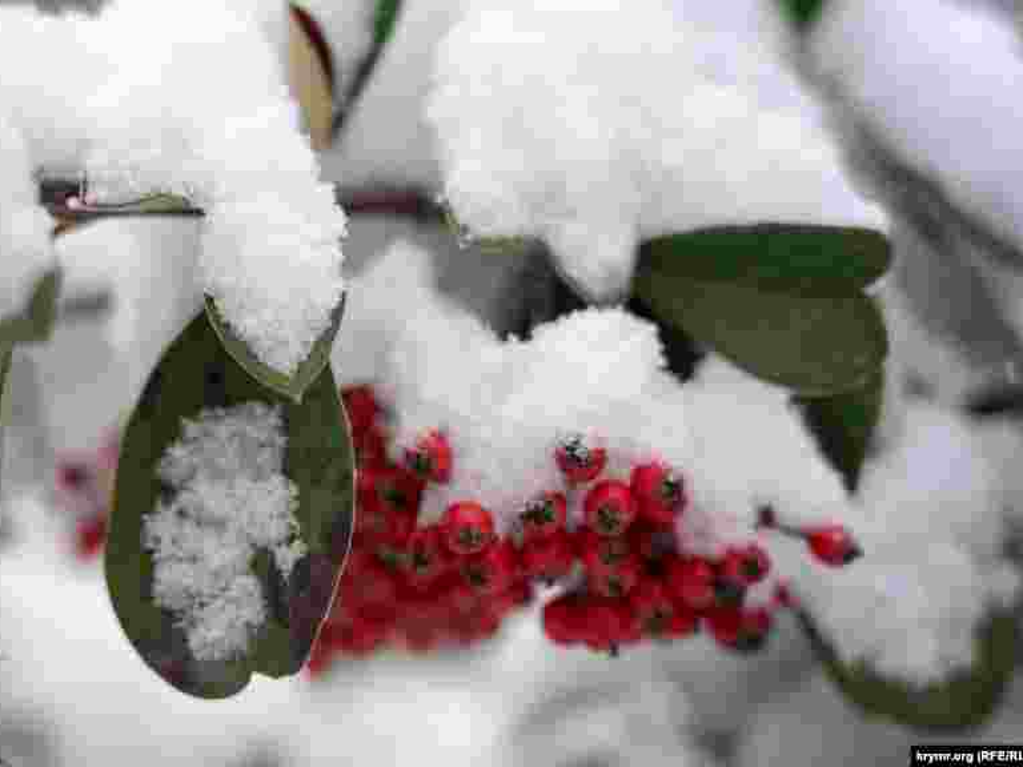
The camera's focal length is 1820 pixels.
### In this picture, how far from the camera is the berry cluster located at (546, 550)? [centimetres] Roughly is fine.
The berry cluster located at (546, 550) sits about 24 centimetres away.

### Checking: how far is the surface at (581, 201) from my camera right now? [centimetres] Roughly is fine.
Roughly 24 centimetres from the viewpoint.

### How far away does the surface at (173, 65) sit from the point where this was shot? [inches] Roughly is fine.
Looks like 9 inches.

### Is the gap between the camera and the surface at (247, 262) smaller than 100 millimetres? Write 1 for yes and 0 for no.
0

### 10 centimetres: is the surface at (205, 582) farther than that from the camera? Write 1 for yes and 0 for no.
1

